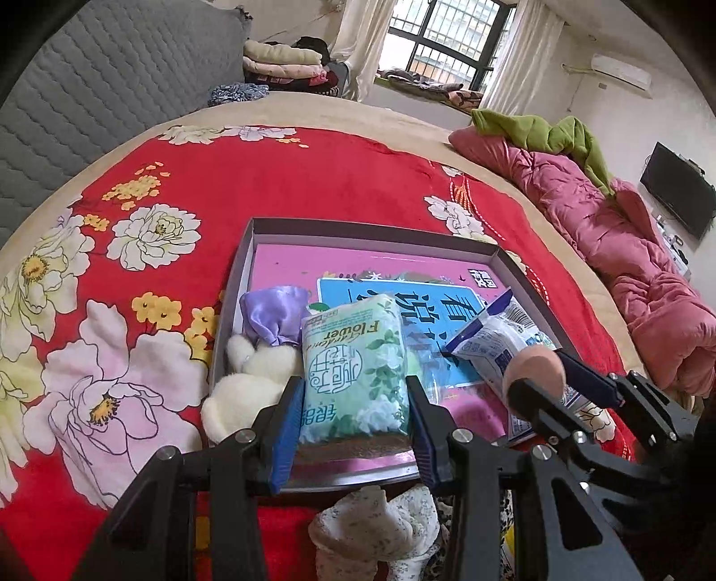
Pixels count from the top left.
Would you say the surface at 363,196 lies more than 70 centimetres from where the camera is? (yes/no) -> no
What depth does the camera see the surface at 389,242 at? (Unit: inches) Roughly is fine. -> 11 inches
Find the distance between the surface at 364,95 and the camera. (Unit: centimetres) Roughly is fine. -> 183 centimetres
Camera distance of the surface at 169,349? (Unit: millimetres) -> 148 millimetres
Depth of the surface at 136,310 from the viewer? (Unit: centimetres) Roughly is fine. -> 15 centimetres
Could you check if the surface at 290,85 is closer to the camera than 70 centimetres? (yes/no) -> no
